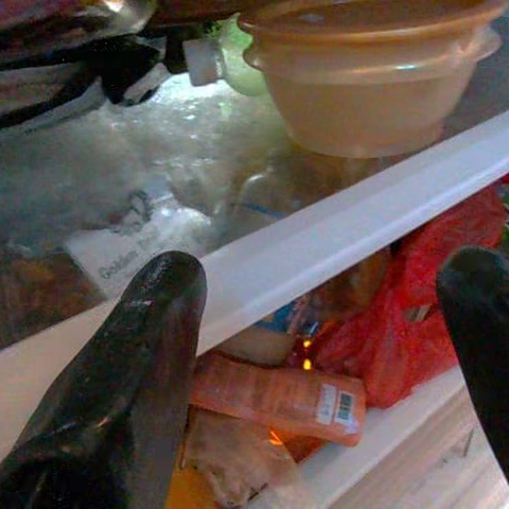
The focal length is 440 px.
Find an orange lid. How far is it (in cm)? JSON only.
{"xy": [298, 20], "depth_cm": 20.3}
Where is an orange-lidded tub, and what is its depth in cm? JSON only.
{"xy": [367, 76], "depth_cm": 19.2}
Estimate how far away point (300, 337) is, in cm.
34.7
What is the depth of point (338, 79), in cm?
19.4
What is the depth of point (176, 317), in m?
0.077
